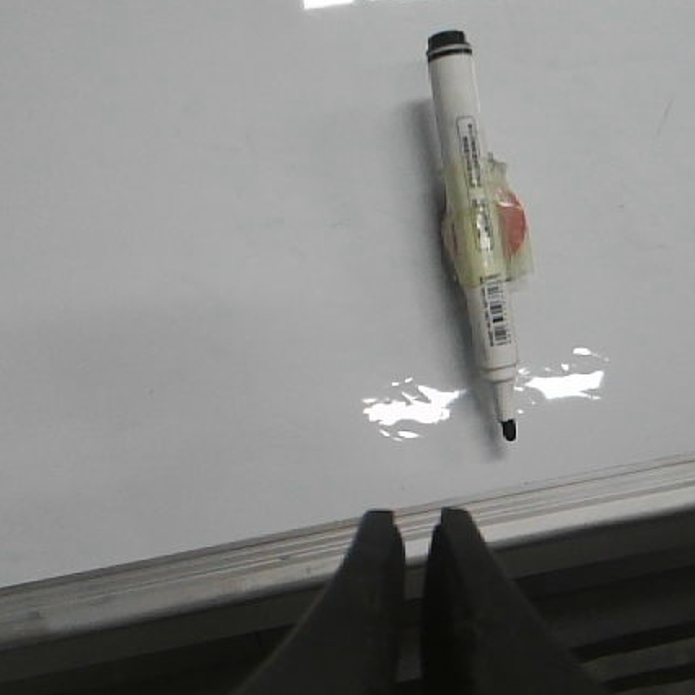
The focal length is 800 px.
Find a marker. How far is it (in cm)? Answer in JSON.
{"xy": [477, 254], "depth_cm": 25.8}
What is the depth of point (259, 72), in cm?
27.5
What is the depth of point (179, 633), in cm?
27.3
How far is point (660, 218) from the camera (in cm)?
29.5
